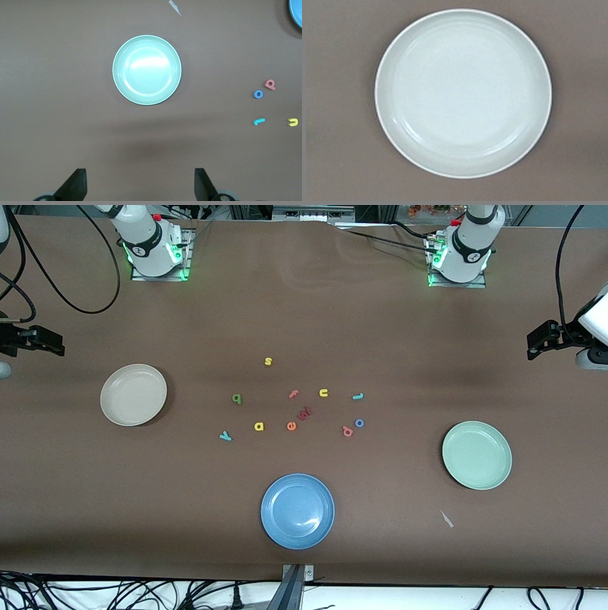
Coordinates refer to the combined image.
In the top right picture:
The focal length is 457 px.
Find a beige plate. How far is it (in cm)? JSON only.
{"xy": [463, 93], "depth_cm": 52.9}
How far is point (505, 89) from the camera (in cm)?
52.8
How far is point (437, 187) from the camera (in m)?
0.569
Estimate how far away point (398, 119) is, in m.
0.530
